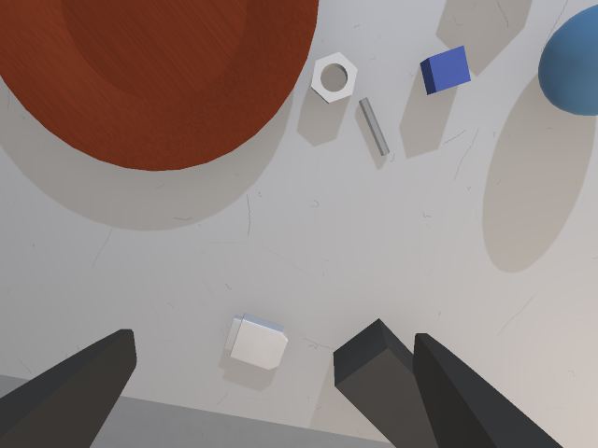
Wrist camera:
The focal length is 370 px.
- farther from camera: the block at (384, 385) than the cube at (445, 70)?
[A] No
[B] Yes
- B
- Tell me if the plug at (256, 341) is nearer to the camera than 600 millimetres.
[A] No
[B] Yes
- B
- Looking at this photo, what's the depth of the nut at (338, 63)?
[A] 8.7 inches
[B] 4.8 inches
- A
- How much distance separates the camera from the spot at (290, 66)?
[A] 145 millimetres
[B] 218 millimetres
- B
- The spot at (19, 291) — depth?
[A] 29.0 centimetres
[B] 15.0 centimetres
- A
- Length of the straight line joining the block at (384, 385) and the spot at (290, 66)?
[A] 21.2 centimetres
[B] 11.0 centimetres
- A
